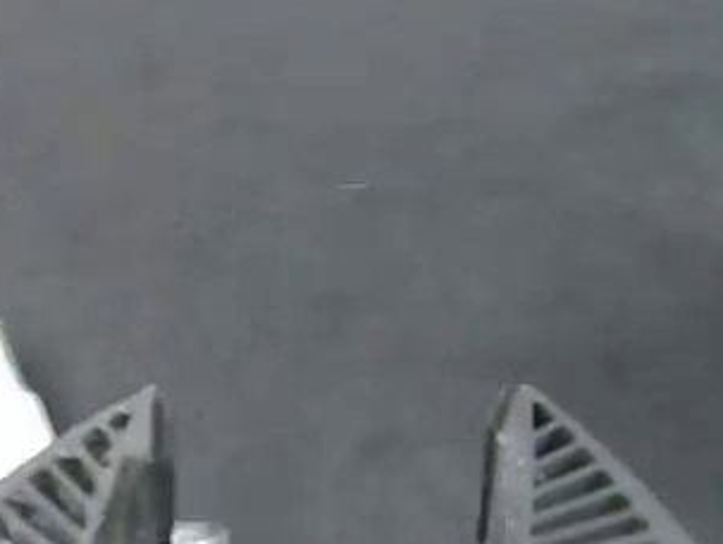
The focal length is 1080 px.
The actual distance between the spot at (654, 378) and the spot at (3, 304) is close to 14.7 centimeters.
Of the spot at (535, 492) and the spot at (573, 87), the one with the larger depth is the spot at (573, 87).
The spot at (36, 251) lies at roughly 25.7 centimeters from the camera.
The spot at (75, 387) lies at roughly 24.3 centimeters from the camera.
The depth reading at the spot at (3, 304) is 25.3 centimeters.
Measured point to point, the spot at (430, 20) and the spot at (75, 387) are 12.2 centimeters apart.
